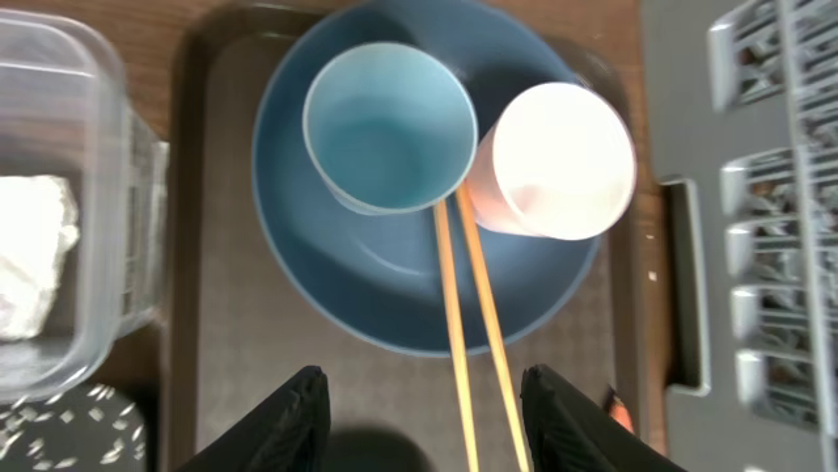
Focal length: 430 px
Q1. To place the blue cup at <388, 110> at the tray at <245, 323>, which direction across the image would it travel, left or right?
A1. left

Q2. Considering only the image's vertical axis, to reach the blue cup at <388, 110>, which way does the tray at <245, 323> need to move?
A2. up

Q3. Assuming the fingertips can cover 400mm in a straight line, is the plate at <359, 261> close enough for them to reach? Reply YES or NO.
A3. YES

